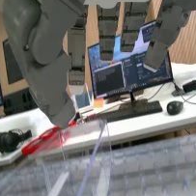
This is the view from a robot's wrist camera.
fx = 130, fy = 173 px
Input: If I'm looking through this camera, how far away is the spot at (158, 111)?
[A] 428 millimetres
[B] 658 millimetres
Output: [B] 658 millimetres
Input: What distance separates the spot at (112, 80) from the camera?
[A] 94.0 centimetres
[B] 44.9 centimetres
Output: [A] 94.0 centimetres
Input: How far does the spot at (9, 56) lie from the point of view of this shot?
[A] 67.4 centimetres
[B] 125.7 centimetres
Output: [B] 125.7 centimetres
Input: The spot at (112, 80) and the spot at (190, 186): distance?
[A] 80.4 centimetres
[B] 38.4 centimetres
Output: [A] 80.4 centimetres
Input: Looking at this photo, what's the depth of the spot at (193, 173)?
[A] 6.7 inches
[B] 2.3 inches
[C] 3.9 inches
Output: [A] 6.7 inches
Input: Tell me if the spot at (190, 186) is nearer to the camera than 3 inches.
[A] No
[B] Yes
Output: [A] No
